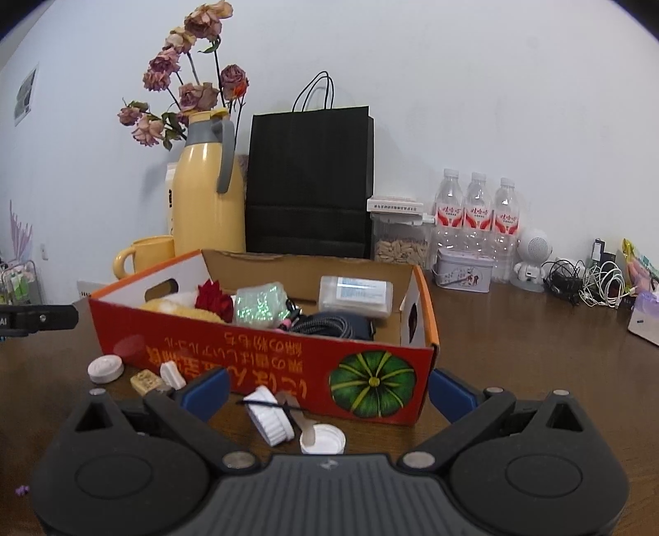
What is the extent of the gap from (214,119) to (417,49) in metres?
0.475

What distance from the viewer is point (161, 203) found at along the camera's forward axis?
0.788 metres

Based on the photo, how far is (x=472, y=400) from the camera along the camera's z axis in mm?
93

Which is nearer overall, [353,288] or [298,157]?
[353,288]

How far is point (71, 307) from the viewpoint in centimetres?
17.7

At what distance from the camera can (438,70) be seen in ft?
1.678

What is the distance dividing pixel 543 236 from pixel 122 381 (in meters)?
0.740

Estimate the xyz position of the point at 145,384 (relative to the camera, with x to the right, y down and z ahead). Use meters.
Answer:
(-0.160, 0.075, 0.222)

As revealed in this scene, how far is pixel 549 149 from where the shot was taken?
50.3cm

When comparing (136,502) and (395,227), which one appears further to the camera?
(395,227)

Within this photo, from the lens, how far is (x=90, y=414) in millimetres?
63

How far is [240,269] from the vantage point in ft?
1.473

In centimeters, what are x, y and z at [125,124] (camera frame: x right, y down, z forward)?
(-51.6, -43.5, 55.1)

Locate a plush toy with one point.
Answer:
(173, 302)

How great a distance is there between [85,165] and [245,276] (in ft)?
3.393

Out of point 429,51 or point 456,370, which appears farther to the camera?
point 429,51

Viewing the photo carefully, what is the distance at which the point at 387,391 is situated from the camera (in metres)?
0.202

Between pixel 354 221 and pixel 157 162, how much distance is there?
0.651 m
